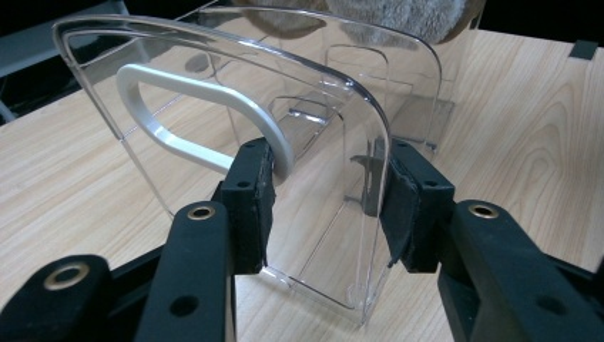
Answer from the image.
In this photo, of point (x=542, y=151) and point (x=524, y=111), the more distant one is point (x=524, y=111).
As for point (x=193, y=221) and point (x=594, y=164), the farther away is point (x=594, y=164).
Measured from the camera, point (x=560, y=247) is 7 inches away.
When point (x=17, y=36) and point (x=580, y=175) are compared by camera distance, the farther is point (x=17, y=36).
